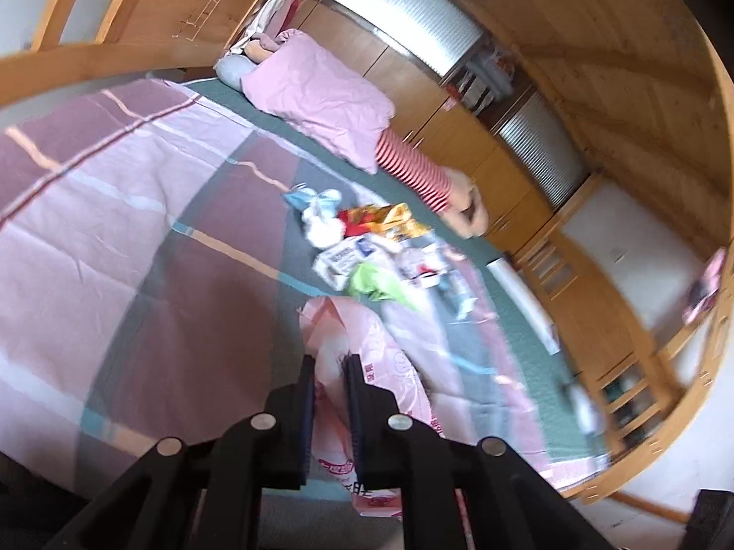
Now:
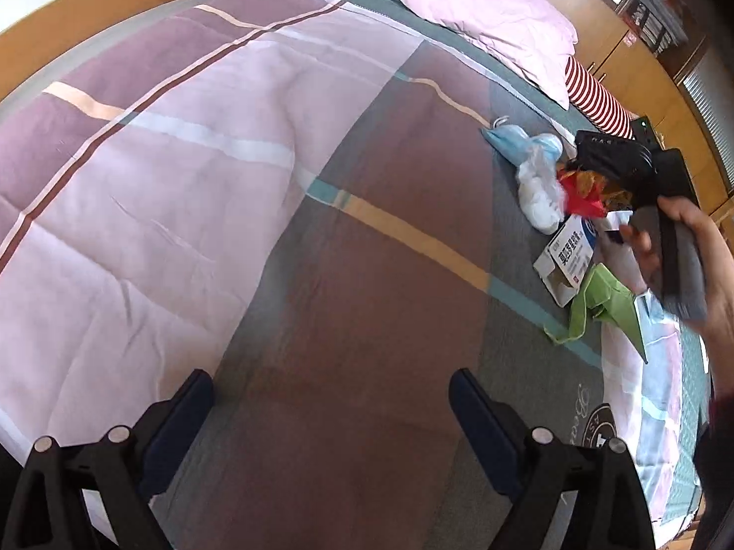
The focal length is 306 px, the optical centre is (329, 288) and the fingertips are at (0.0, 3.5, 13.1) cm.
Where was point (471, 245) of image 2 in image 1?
[267, 256]
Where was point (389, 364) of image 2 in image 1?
[223, 309]
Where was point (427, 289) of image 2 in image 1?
[239, 276]
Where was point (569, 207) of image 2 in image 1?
[347, 233]
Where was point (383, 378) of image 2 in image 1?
[220, 315]
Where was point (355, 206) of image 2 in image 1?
[198, 235]
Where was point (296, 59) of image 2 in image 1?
[165, 147]
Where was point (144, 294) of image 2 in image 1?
[91, 268]
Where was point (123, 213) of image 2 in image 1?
[72, 227]
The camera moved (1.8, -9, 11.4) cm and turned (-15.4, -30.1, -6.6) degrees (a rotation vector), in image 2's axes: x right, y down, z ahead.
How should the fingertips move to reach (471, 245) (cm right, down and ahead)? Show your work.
Match in image 1: (267, 256)
Lens distortion: small
With the camera's turn undone = (267, 256) rotated by (15.4, 30.1, 6.6) degrees = (445, 166)
Parallax in y = 166 − 245 = -79 px
Pixels from centre = 166 − 288 = -122 px
Depth = (focal length × move down − pixels from centre × move ahead) ÷ parallax = (306 × (-9) − (-122) × 11.4) ÷ (-79) = (-2754 − (-1390.8)) ÷ (-79) = -1363.2 ÷ (-79) = 17.3 cm
Right of the camera ≈ 8.8 cm
Down from the camera ≈ -2.6 cm
Offset = (right, down, depth) − fingertips = (8.8, -2.6, 17.3) − (0.0, 3.5, 13.1) = (8.8, -6.1, 4.2) cm
Between the fingers? no
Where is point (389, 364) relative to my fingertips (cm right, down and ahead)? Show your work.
Match in image 1: (223, 309)
Lens distortion: small
With the camera's turn undone = (223, 309) rotated by (15.4, 30.1, 6.6) degrees = (392, 222)
Parallax in y = 222 − 364 = -142 px
Pixels from centre = 222 − 288 = -66 px
Depth = (focal length × move down − pixels from centre × move ahead) ÷ parallax = (306 × (-9) − (-66) × 11.4) ÷ (-142) = (-2754 − (-752.4)) ÷ (-142) = -2001.6 ÷ (-142) = 14.1 cm
Right of the camera ≈ 2.9 cm
Down from the camera ≈ 3.7 cm
Offset = (right, down, depth) − fingertips = (2.9, 3.7, 14.1) − (0.0, 3.5, 13.1) = (2.9, 0.2, 1.0) cm
Between the fingers? maybe
